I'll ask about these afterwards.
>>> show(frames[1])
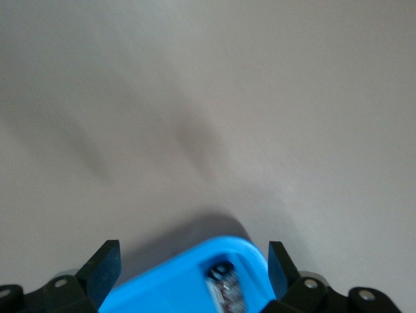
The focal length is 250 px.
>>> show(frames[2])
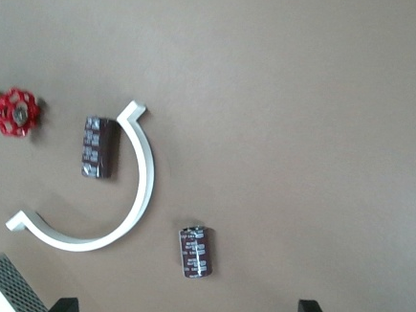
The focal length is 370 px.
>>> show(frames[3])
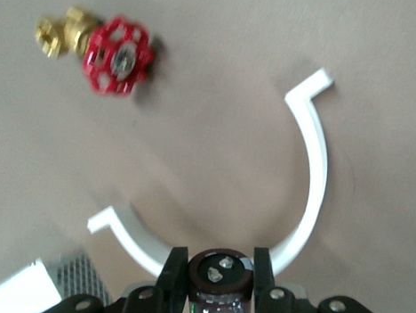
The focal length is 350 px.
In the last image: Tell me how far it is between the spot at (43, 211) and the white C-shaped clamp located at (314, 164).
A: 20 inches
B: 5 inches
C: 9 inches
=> C
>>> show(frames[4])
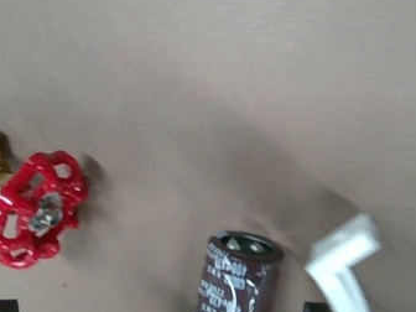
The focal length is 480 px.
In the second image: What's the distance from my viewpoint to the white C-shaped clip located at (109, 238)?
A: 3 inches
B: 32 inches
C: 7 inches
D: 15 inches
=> D
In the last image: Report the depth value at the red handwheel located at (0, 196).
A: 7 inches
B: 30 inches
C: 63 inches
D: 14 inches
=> A
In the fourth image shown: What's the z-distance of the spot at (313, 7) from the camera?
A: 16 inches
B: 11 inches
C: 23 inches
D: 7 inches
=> D
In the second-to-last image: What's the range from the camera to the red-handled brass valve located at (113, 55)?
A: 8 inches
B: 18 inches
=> A
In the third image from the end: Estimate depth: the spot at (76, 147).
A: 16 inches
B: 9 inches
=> A
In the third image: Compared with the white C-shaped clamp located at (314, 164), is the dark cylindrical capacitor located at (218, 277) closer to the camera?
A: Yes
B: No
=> A
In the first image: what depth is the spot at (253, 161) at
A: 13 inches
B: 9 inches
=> B
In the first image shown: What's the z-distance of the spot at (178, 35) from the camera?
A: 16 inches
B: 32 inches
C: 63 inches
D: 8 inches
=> D
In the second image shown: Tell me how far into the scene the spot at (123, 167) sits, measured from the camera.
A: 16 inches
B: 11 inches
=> A
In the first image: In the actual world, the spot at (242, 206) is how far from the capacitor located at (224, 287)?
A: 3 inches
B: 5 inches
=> A
